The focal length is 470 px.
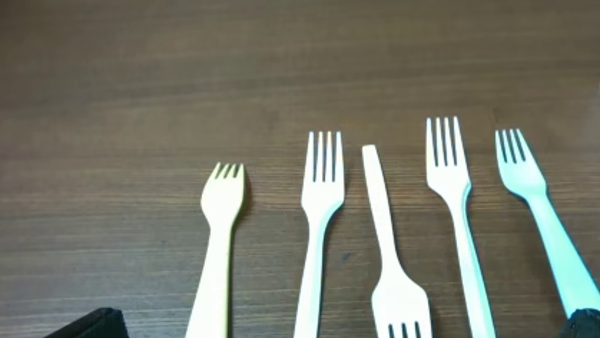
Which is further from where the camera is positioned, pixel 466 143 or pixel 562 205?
pixel 466 143

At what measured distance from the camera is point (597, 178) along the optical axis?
0.277 meters

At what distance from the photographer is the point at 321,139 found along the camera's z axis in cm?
33.5

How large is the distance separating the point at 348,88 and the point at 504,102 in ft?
0.403

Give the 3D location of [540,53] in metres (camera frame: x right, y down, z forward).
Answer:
(0.208, -0.100, 0.379)

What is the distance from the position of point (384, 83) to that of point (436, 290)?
19.1cm

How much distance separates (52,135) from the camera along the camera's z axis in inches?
15.01

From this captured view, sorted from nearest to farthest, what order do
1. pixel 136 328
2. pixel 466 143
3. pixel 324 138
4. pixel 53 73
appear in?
pixel 136 328, pixel 466 143, pixel 324 138, pixel 53 73

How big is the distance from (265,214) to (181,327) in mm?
82

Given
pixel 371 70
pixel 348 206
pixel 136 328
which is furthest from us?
pixel 371 70

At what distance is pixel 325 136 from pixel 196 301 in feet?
0.478

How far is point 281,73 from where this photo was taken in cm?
40.4

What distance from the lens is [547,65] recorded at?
0.368 metres

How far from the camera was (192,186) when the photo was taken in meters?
0.320

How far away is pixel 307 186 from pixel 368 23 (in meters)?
0.222

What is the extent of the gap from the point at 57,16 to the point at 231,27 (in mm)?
209

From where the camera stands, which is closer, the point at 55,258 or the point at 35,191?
the point at 55,258

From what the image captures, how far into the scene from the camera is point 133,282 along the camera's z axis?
0.892 ft

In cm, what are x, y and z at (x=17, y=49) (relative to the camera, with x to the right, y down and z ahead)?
(-27.9, -11.9, 49.3)

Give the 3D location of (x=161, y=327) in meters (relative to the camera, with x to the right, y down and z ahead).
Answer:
(-0.071, 0.082, 0.249)

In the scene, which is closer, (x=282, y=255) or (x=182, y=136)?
(x=282, y=255)

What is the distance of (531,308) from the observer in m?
0.225

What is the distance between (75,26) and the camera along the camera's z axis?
51.4cm
